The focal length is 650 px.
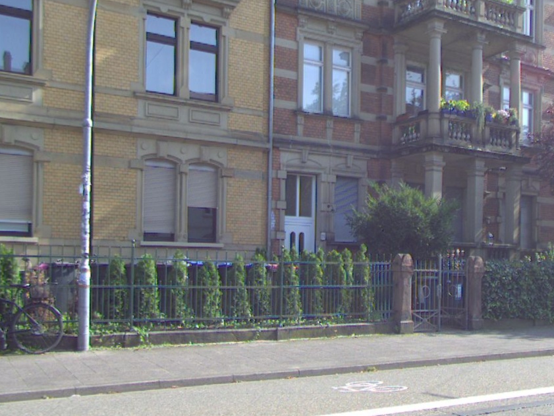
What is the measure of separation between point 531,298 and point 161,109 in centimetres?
1027

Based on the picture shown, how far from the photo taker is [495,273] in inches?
566

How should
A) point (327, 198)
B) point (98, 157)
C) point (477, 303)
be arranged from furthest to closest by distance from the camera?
point (327, 198)
point (98, 157)
point (477, 303)

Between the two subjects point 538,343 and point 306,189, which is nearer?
point 538,343

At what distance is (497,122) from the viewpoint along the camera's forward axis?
66.5ft

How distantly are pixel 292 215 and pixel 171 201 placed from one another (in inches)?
154

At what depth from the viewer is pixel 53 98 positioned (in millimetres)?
15970

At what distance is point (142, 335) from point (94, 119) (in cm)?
724

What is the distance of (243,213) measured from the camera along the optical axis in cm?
1807

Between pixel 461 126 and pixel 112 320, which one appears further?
pixel 461 126

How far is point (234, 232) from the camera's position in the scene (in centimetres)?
1791

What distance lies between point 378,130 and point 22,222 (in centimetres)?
1075

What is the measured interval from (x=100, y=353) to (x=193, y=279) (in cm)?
257

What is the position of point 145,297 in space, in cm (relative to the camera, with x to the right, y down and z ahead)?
(-221, 144, 1096)

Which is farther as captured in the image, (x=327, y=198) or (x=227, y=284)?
(x=327, y=198)

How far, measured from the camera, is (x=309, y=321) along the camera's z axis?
12035 mm

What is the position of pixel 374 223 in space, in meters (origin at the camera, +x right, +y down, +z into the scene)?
(2.56, 0.41, 16.84)

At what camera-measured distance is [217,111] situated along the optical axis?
17859 mm

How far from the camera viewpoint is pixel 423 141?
18847 millimetres

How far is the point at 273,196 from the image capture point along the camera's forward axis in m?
18.7

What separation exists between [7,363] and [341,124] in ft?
44.0

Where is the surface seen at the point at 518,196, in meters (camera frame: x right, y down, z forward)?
(9.07, -0.43, 24.07)

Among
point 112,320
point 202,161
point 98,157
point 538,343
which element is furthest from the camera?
point 202,161
